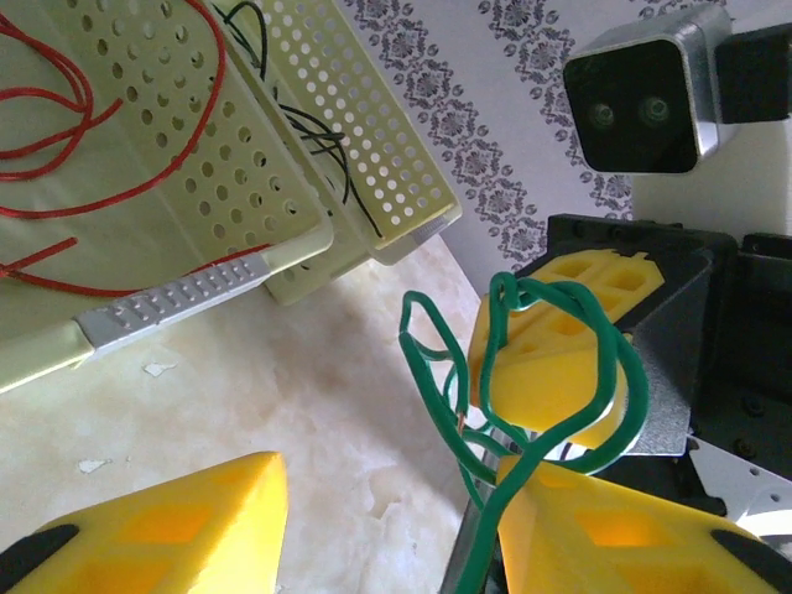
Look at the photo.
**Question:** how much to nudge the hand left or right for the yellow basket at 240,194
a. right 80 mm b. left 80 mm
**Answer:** b.

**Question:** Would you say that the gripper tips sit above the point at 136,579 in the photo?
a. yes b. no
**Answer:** a.

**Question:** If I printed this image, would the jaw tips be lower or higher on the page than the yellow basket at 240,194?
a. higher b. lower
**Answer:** b.

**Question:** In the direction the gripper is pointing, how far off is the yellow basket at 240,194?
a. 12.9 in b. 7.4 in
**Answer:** b.

